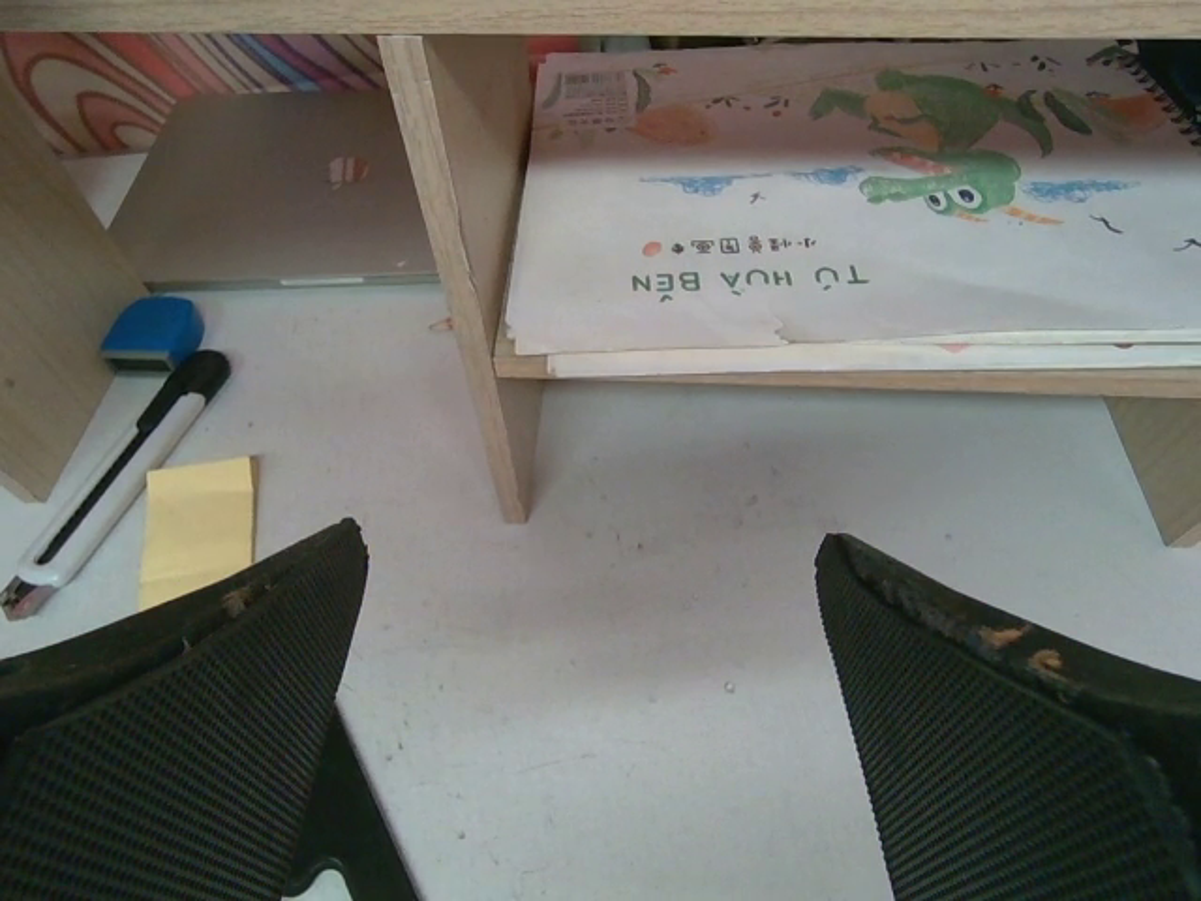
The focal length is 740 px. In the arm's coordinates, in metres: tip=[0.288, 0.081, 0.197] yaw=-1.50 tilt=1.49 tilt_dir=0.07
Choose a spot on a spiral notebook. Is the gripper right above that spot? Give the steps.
Spiral notebook: pixel (972, 196)
Spot straight below the gripper: (611, 768)
Gap right in the picture: about 0.144 m
Gap up in the picture: about 0.177 m
Picture right, in the arm's axes = (cos(yaw), sin(yaw)) = (cos(-1.50), sin(-1.50)) = (0.071, -0.997)
Picture up, in the arm's axes = (-sin(yaw), cos(yaw)) = (0.997, 0.071)
Move = gap right * picture right + gap up * picture up = 0.144 * (0.071, -0.997) + 0.177 * (0.997, 0.071) = (0.187, -0.131) m
Target = tip + move = (0.288, 0.081) + (0.187, -0.131) = (0.475, -0.050) m
Distance to move = sqrt(0.187^2 + (-0.131)^2) = 0.228 m
Lined up (within 0.02 m)? 0.228 >= 0.02, so no
